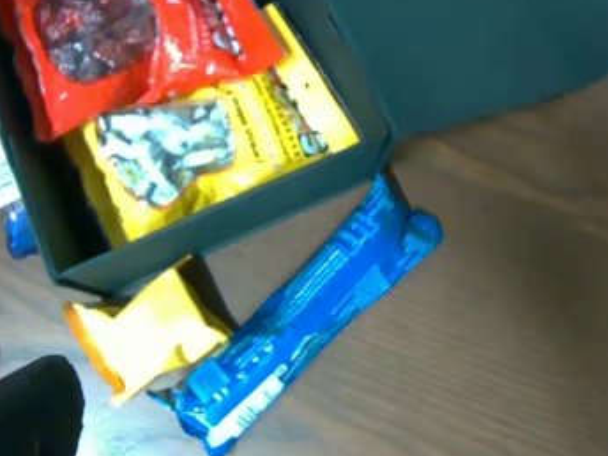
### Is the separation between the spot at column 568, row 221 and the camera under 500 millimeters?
Yes.

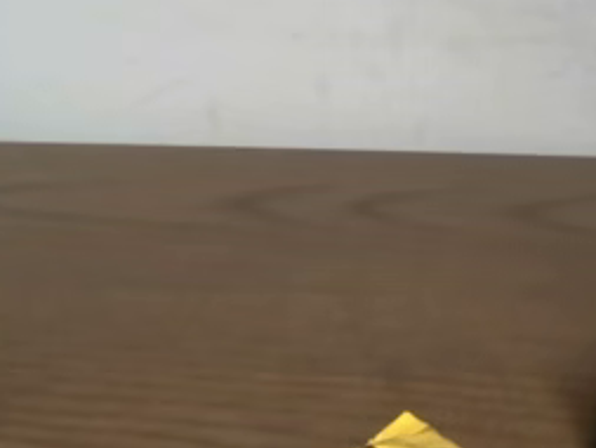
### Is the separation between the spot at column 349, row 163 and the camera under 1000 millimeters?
Yes.

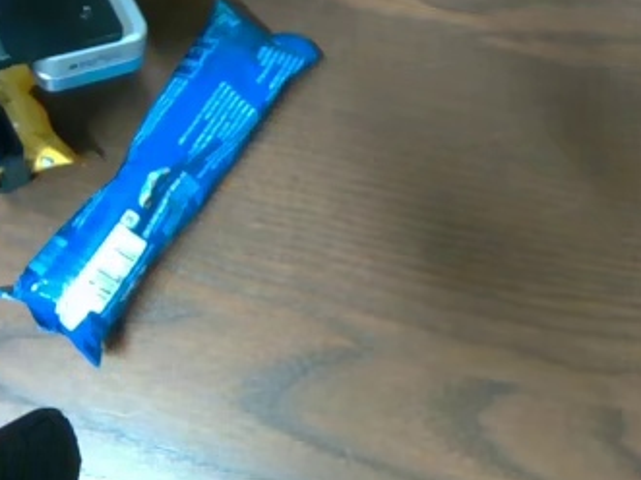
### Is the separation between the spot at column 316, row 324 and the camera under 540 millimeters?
Yes.

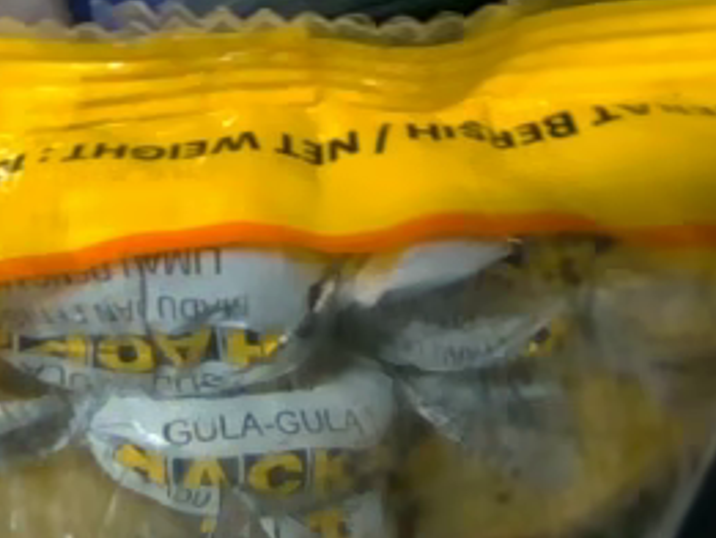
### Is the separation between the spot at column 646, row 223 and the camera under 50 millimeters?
No.

